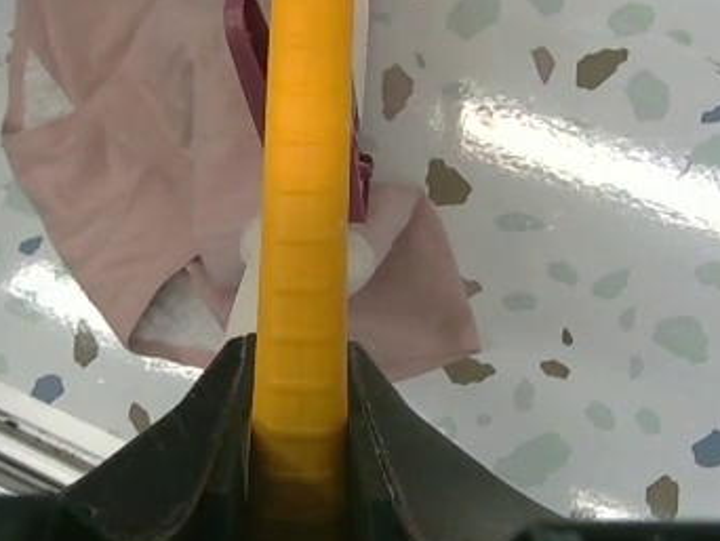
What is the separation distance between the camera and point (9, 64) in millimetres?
342

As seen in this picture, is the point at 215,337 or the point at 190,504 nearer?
the point at 190,504

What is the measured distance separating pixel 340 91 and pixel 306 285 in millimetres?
24

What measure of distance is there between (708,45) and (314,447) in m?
0.26

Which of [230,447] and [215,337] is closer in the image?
[230,447]

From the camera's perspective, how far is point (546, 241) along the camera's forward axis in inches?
12.11

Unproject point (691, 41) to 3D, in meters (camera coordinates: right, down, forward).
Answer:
(0.118, -0.082, 0.300)

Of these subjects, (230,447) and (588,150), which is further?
(588,150)

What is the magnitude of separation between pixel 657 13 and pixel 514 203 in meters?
0.08

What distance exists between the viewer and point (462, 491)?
0.08 meters

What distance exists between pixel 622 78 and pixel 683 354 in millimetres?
101

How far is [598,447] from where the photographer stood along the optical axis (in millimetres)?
304

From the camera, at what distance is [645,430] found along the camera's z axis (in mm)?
301

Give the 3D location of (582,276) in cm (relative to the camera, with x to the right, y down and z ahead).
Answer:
(8.0, 0.2, 30.5)

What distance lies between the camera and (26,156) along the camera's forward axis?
322 mm

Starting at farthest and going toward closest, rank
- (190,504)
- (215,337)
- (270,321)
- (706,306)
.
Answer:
(215,337), (706,306), (270,321), (190,504)

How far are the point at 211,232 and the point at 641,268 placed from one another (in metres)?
0.15

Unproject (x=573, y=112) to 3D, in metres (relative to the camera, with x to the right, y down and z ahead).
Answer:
(0.077, -0.058, 0.307)

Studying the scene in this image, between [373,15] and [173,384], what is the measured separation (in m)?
0.17

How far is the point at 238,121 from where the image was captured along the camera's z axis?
0.29 metres

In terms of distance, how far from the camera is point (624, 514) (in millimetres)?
302

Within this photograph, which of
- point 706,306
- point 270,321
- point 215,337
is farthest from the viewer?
point 215,337

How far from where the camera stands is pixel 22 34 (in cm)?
34.1
